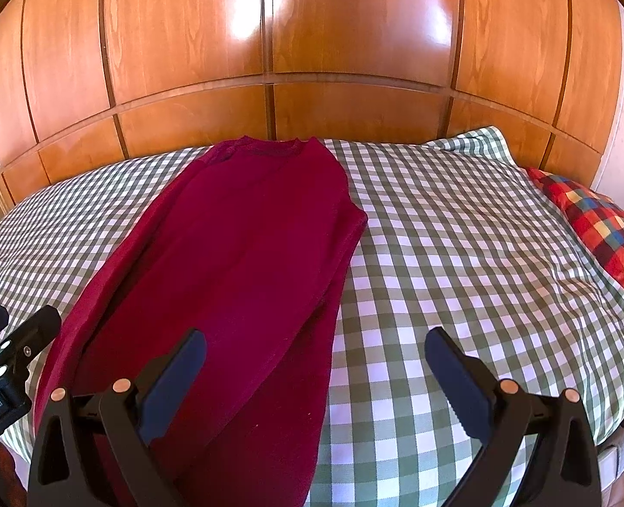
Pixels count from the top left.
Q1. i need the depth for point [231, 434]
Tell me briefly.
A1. Around 137 mm.

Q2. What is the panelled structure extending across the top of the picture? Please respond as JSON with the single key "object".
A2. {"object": "wooden headboard"}

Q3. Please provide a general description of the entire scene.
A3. A dark red long-sleeved garment is spread out on a bed with a green-and-white checked cover. A curved, glossy wooden headboard extends behind the bed, and a multicoloured checked fabric item lies at the right. Black gripper parts are visible in the foreground.

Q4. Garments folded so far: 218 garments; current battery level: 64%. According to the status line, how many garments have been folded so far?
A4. A total of 218 garments have been folded so far.

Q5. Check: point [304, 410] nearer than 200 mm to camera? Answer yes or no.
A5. Yes

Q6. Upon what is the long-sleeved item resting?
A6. It is resting on a bed covered with a green-and-white checked sheet.

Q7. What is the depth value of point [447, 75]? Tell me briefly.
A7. Looks like 460 mm.

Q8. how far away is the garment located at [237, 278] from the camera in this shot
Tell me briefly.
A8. The garment located at [237, 278] sits about 207 mm away.

